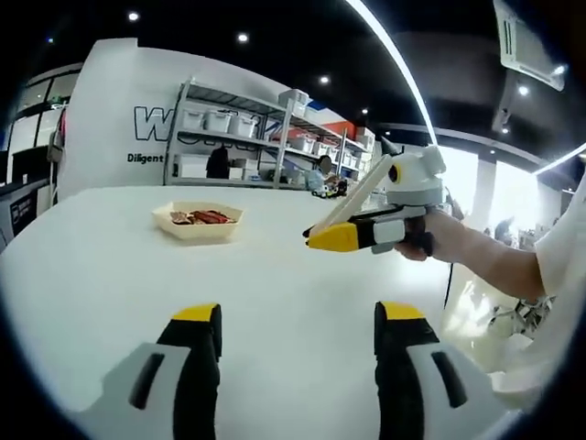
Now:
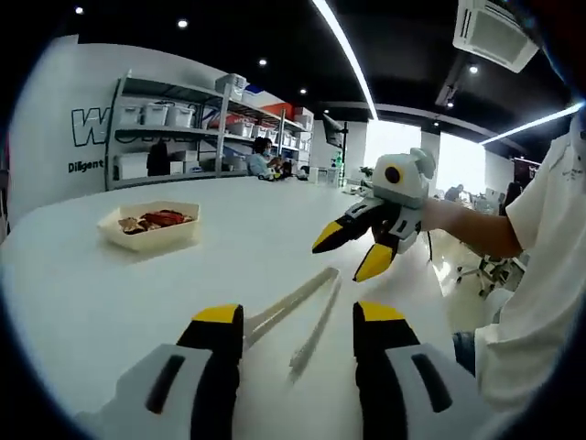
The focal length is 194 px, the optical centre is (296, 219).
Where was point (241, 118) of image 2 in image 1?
[303, 133]
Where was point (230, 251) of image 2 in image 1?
[260, 253]
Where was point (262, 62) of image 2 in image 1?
[324, 80]
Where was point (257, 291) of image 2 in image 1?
[268, 287]
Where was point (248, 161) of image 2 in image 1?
[306, 176]
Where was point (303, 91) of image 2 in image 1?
[364, 111]
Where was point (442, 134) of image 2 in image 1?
[498, 162]
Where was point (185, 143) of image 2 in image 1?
[246, 151]
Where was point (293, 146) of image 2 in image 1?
[353, 165]
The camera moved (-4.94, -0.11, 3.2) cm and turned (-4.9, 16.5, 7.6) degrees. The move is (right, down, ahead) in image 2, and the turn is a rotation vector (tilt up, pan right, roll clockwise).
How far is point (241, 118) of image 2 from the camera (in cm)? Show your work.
In image 1: (303, 133)
Lens distortion: too large to triangulate
Depth ~ 300.2 cm
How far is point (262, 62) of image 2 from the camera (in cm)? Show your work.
In image 1: (324, 80)
Lens distortion: too large to triangulate
Depth ~ 260.8 cm
